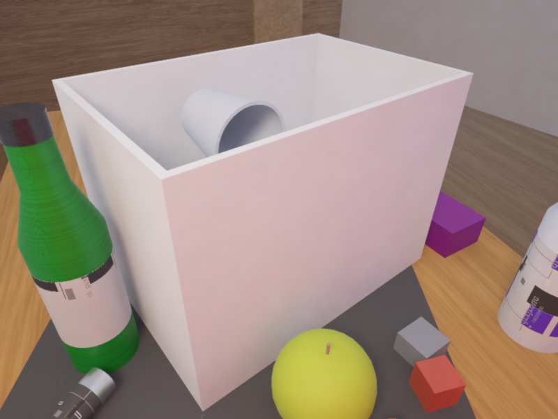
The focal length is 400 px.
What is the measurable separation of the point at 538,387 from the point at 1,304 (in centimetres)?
52.6

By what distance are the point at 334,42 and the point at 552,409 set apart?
415 millimetres

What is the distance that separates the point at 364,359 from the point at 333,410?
0.04 m

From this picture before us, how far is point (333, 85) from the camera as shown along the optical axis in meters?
0.49

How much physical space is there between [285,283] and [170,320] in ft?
0.30

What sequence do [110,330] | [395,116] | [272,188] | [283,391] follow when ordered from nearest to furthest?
[272,188] → [283,391] → [395,116] → [110,330]

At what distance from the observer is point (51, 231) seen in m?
0.27

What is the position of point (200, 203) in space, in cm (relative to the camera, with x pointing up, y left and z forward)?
(0.3, 4.4, 22.7)

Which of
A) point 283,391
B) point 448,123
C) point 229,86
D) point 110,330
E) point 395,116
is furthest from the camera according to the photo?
point 229,86

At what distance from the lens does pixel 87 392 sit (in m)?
0.32

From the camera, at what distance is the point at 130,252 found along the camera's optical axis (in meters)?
0.33

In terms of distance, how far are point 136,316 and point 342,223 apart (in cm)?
23.1

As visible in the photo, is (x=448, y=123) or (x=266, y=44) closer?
(x=448, y=123)

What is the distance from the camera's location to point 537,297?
0.36 metres

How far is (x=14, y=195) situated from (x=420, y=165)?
56.3cm

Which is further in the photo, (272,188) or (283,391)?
(283,391)

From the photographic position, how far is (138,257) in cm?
31.2

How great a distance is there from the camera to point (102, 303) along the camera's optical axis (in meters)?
0.32

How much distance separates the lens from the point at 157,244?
25.3 centimetres

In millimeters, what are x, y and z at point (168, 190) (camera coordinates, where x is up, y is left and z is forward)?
(10, 57, 209)

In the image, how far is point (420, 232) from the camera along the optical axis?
44.9cm

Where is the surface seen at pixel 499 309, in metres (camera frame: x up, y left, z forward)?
(-0.103, -0.228, 0.417)
